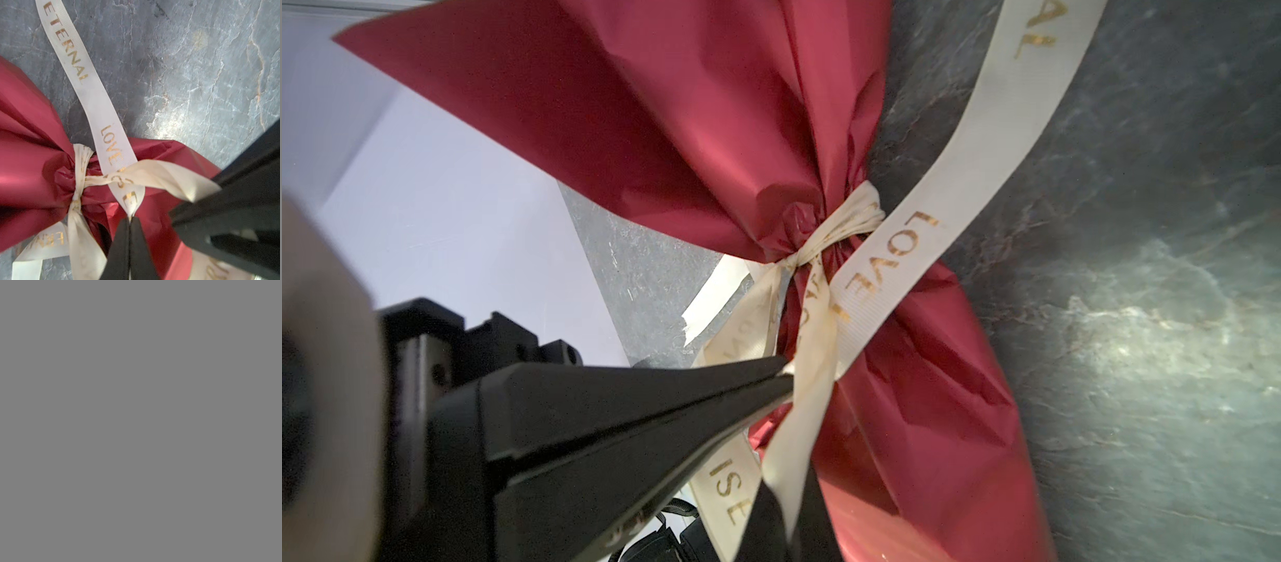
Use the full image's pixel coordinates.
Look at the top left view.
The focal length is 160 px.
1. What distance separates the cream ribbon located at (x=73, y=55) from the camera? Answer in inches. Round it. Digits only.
5
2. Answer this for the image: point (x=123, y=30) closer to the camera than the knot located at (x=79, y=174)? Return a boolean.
False
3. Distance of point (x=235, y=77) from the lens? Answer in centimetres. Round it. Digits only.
20
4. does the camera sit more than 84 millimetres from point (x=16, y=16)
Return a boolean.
True
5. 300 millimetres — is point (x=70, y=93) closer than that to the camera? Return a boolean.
True
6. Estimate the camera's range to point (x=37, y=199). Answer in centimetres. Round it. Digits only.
8
